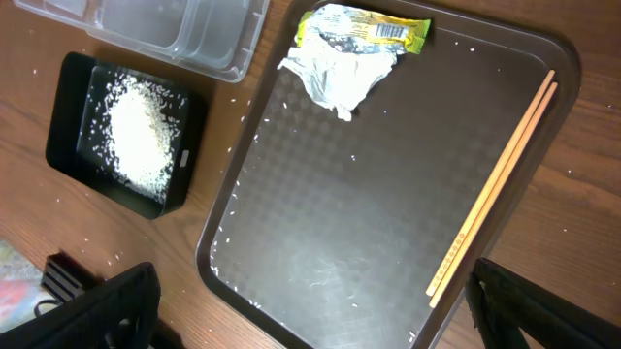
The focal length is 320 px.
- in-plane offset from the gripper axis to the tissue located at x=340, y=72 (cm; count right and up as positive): 3.2, 3.0
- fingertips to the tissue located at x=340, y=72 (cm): 28.0
